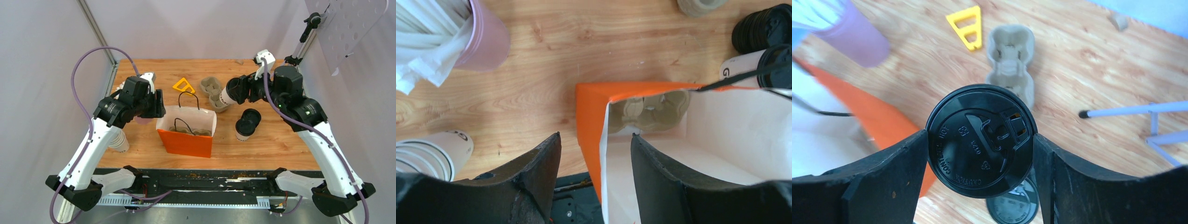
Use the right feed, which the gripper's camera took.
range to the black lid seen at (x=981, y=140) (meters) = 0.14
